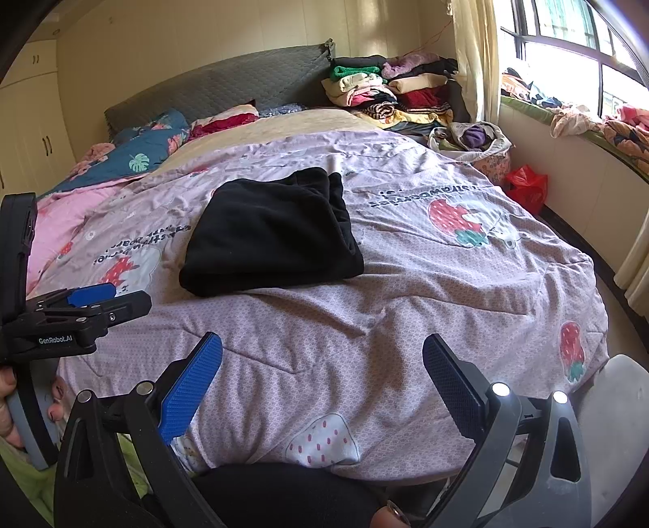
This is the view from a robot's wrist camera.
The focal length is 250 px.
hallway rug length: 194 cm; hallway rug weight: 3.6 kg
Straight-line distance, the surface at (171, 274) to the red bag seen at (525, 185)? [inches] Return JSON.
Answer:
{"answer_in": 63.6}
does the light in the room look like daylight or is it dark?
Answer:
bright daylight from the window
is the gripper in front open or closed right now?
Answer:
it's open
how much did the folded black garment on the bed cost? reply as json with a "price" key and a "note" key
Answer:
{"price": null, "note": "can't tell the price from a photo"}
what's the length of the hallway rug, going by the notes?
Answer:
the hallway rug is 194 cm long.
